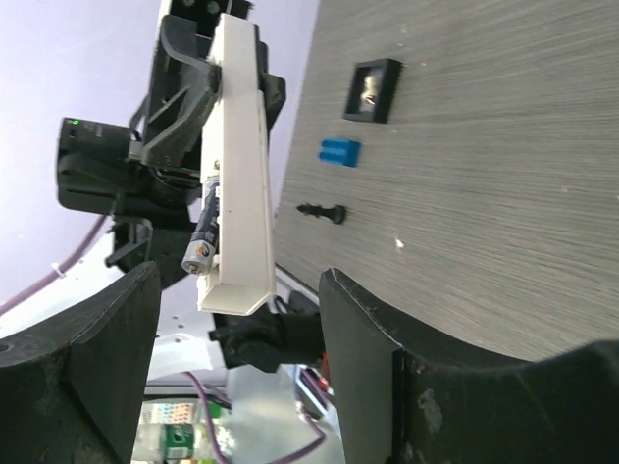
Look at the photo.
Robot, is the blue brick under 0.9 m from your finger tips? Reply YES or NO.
YES
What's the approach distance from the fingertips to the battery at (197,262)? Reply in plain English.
Measured along the approach axis, the fingertips are short of the battery by 0.006 m.
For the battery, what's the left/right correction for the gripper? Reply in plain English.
Centering the tool tip on the battery calls for a sideways translation of 0.015 m left.
